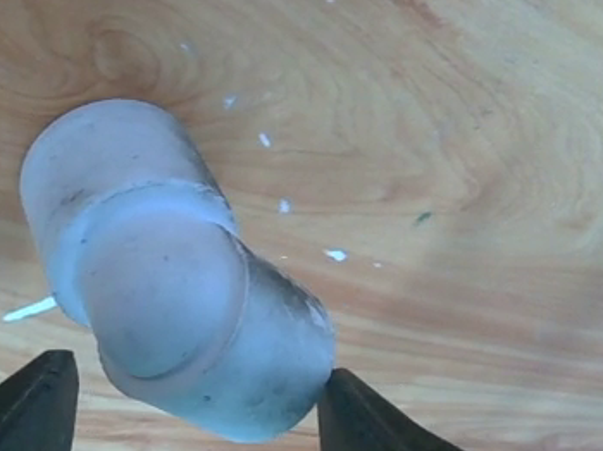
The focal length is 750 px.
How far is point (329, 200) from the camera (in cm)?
18.3
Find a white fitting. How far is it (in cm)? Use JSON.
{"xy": [217, 338], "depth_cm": 11.5}
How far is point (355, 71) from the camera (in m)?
0.160
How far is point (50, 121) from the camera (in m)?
0.144
